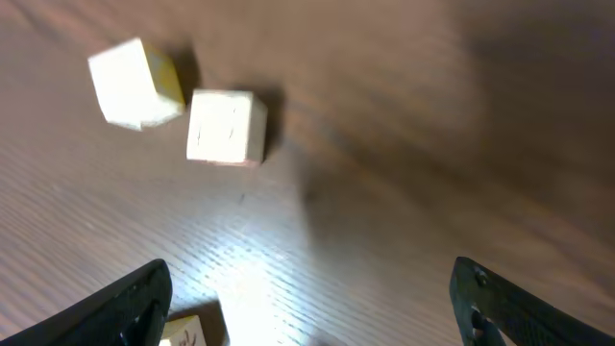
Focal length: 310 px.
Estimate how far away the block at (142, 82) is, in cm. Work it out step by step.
Physical span: about 4.1 cm
Endpoints: (97, 96), (175, 73)
Span in the image = sqrt((175 - 97)^2 + (96 - 73)^2) = 81 px
Depth = focal length * physical span / span in the image = 310 * 4.1 / 81 = 15.7 cm
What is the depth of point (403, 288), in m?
0.156
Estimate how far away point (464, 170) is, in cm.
15.6
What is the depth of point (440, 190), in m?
0.157
